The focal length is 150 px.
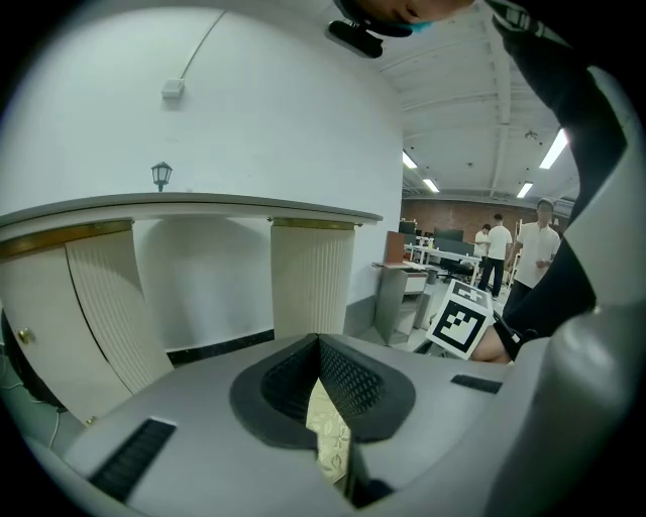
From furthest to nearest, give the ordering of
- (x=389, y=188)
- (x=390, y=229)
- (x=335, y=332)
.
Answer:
(x=390, y=229)
(x=389, y=188)
(x=335, y=332)

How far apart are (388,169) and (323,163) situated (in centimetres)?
79.5

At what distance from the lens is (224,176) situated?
1.811 feet

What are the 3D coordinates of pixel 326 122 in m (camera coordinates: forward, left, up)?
(0.775, -0.035, 0.863)

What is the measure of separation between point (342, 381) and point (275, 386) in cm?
3.9

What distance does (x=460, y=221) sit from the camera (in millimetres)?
4045

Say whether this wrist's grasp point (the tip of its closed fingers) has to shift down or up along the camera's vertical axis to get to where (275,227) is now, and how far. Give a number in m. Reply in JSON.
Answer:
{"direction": "up", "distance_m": 0.144}

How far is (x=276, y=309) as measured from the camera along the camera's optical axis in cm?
50.5

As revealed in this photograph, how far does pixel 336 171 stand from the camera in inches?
35.78

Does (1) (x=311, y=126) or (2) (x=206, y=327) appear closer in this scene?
(2) (x=206, y=327)

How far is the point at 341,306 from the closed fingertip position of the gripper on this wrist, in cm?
40.0

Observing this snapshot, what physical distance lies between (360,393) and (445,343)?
0.159 meters

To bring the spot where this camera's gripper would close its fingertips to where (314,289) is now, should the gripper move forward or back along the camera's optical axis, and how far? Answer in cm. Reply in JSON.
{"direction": "forward", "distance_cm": 30.9}

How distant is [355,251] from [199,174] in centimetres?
108.7

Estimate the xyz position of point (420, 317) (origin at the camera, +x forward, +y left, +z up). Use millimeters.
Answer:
(1429, -1082, -642)

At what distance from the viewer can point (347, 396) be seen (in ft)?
0.230

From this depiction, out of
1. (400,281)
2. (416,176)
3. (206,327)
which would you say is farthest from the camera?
(416,176)

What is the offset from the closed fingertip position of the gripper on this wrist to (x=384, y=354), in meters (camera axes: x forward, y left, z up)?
(-0.035, -0.028, -0.001)

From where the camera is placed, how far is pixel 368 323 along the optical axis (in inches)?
57.98

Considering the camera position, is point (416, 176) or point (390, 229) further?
point (416, 176)

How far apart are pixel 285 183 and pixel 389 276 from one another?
45.24 inches

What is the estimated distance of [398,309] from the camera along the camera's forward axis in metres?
1.161

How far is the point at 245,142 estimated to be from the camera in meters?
0.561

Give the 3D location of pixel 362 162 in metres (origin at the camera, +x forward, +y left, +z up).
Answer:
(1.033, -0.321, 0.743)

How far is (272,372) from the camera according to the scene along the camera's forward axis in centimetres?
6.3

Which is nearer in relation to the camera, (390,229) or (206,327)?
(206,327)

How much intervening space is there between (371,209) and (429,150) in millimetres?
2904
